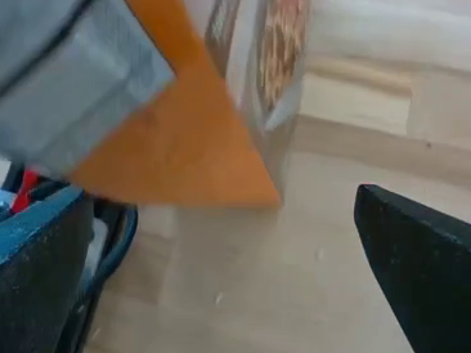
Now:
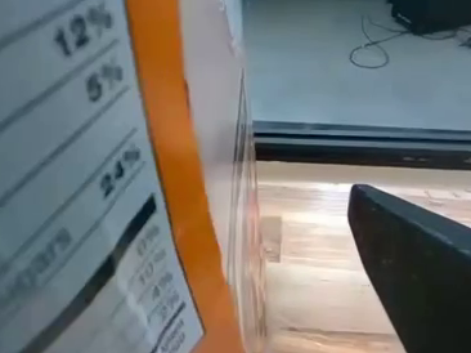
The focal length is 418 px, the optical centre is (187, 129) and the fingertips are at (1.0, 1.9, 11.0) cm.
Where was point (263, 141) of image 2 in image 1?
out of view
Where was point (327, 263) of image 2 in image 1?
[400, 1]
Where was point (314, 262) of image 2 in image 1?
out of view
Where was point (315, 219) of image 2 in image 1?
out of view
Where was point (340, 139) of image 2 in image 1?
out of view
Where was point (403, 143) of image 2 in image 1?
out of view
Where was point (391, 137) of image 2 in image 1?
out of view
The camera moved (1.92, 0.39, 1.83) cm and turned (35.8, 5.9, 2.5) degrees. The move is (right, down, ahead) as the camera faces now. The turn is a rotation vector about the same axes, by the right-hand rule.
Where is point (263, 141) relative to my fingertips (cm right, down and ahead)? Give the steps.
Match in image 1: out of view, so can't triangulate
Depth by eye ≈ 34.4 cm
Right of the camera = (x − centre x) × depth / focal length = (263 − 187) × 34.4 / 418 = 6.3 cm
Down from the camera = (y − centre y) × depth / focal length = (141 − 129) × 34.4 / 418 = 1.0 cm
Offset = (right, down, depth) − fingertips = (6.3, 1.0, 34.4) − (1.0, 1.9, 11.0) = (5.3, -0.9, 23.4) cm
Between the fingers? no
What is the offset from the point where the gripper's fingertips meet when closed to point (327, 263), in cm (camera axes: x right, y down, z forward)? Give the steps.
Match in image 1: (400, 1)
Lens distortion: small, but the parallax is too slight for a reliable depth
Depth by eye ≈ 26.4 cm
Right of the camera = (x − centre x) × depth / focal length = (327 − 187) × 26.4 / 418 = 8.8 cm
Down from the camera = (y − centre y) × depth / focal length = (263 − 129) × 26.4 / 418 = 8.5 cm
Offset = (right, down, depth) − fingertips = (8.8, 8.5, 26.4) − (1.0, 1.9, 11.0) = (7.8, 6.6, 15.4) cm
Between the fingers? no
